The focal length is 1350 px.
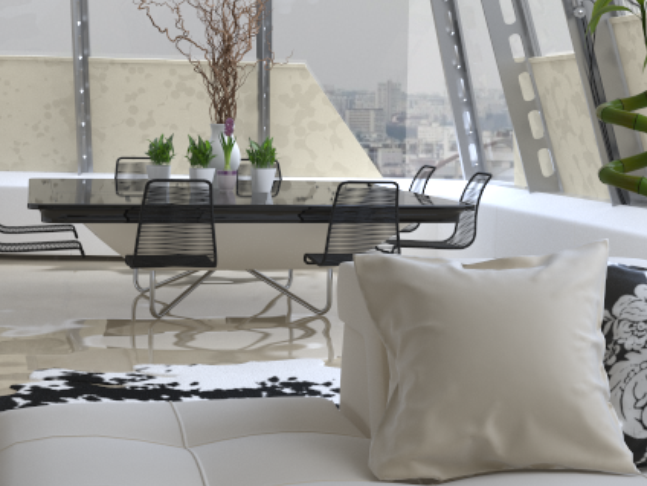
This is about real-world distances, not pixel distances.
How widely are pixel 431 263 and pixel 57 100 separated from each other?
9209 millimetres

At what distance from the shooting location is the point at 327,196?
849 centimetres

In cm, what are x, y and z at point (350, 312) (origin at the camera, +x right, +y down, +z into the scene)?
(7, 18, 360)

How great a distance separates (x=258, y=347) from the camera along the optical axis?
7448 millimetres

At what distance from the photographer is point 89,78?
11851 mm

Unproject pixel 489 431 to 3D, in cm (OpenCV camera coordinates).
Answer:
(35, 40, 289)

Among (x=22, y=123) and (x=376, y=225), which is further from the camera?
(x=22, y=123)

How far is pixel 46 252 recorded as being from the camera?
463 inches

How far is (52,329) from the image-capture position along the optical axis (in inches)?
317

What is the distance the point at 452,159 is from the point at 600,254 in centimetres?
896

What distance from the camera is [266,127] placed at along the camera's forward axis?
12.0 metres

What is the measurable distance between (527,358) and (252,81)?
909 centimetres

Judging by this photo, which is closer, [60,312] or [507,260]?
[507,260]

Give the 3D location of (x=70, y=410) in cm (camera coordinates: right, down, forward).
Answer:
(-62, 41, 348)

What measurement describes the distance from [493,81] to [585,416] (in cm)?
842

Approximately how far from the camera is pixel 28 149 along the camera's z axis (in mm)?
12113

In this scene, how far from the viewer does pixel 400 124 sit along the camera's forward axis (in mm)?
11951

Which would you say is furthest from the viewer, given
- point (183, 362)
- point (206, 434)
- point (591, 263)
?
point (183, 362)

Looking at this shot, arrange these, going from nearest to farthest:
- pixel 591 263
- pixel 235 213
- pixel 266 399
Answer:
pixel 591 263
pixel 266 399
pixel 235 213

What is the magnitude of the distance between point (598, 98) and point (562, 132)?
1281mm

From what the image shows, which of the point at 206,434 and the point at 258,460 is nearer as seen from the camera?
the point at 258,460

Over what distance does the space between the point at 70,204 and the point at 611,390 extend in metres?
4.77

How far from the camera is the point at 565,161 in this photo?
389 inches
